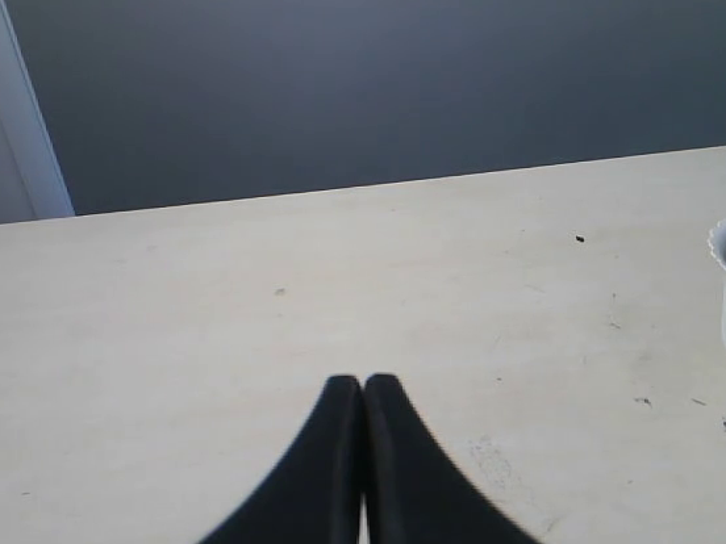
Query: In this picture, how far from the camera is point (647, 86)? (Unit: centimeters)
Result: Roughly 95.9 centimeters
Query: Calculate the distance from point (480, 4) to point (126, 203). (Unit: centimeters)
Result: Roughly 60.1 centimeters
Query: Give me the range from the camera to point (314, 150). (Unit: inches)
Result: Roughly 38.5 inches
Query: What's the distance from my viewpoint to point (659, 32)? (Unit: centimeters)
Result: Roughly 92.0 centimeters
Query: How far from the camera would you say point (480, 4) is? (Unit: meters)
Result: Roughly 0.884 meters
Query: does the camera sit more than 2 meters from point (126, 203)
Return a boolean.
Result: False
